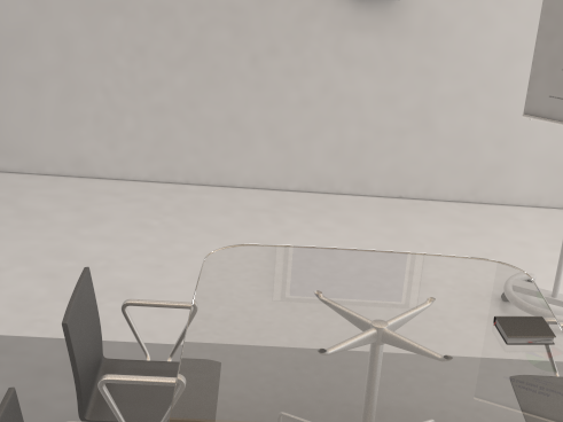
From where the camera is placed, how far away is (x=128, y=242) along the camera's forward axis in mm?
5832

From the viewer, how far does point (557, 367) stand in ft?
11.1

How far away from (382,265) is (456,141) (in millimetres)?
2748

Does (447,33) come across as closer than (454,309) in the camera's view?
No

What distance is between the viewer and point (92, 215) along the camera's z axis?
6.16 meters

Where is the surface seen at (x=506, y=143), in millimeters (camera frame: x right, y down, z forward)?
(1471, -438, 6621)

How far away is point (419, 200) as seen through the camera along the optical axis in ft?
22.2

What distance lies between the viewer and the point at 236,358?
3.32m

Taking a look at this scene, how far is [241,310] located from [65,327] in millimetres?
639

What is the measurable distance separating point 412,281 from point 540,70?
1.59 m

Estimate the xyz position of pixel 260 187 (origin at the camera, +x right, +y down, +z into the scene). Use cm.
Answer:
(-13, -15, 674)

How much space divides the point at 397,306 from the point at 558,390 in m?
0.71

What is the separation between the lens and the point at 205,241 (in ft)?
19.4

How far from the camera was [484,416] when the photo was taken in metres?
3.08

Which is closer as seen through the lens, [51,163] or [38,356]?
[38,356]

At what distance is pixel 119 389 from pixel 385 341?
97 cm

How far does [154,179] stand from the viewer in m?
6.72

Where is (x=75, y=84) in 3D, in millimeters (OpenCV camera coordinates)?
(-1284, -786, 6488)

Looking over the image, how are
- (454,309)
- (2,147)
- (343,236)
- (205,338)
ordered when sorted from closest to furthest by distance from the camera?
(205,338)
(454,309)
(343,236)
(2,147)

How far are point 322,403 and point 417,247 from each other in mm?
3045

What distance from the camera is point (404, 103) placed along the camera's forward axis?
6.52 metres

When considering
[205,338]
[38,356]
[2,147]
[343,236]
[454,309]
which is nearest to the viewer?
[205,338]

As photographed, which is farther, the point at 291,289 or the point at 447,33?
the point at 447,33
